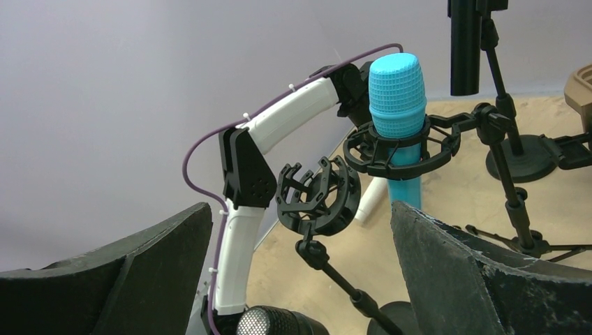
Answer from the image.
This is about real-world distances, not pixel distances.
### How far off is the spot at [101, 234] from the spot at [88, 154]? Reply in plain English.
The distance from the spot at [88, 154] to the spot at [101, 234] is 18.1 centimetres.

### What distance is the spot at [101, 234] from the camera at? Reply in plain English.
The distance from the camera to the spot at [101, 234] comes out to 67.4 centimetres.

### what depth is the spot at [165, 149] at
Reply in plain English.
The spot at [165, 149] is at a depth of 72.2 centimetres.

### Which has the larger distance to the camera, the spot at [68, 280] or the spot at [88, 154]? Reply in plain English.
Ranking the spot at [68, 280] and the spot at [88, 154] by depth, the farther comes out as the spot at [88, 154].

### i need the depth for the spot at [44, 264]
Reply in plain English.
The spot at [44, 264] has a depth from the camera of 62.0 centimetres.

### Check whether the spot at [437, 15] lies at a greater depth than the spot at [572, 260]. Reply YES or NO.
YES.

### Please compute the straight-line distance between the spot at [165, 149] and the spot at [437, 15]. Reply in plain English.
Measured point to point, the spot at [165, 149] and the spot at [437, 15] are 69.8 centimetres apart.

